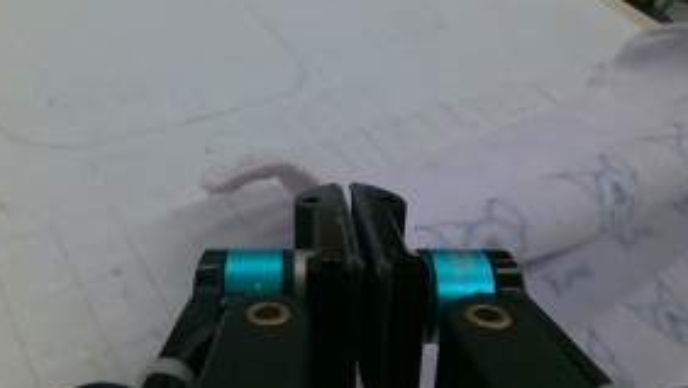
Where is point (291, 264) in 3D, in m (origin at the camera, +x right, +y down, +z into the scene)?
(-0.009, 0.012, 0.087)

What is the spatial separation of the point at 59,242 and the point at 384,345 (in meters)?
0.124

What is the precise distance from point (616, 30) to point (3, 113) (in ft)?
1.413

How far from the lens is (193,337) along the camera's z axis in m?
0.072

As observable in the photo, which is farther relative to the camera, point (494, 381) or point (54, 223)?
point (54, 223)

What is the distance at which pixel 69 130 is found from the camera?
0.193 meters

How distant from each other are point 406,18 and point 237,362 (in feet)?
1.033

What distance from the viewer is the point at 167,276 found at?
0.538 feet

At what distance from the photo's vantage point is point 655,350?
0.206m

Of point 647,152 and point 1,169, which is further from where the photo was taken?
point 647,152

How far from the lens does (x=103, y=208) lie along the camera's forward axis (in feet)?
0.569

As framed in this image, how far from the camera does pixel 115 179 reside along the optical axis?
184 millimetres

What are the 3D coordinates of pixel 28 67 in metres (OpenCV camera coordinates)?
(-0.132, -0.053, 0.209)

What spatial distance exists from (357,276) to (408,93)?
20.8cm

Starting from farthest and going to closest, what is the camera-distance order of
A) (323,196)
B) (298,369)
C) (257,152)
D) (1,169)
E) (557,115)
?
(557,115) → (257,152) → (1,169) → (323,196) → (298,369)

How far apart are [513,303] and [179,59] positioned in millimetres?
210

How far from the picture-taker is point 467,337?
0.069 meters

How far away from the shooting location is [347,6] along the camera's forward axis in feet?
1.089

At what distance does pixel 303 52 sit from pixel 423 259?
0.216 m

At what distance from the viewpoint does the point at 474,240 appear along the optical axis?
0.180m

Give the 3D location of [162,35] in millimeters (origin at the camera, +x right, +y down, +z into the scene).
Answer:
(-89, -78, 253)

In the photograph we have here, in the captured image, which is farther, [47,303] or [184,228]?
[184,228]

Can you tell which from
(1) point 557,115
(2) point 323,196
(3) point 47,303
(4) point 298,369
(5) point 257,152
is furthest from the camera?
(1) point 557,115
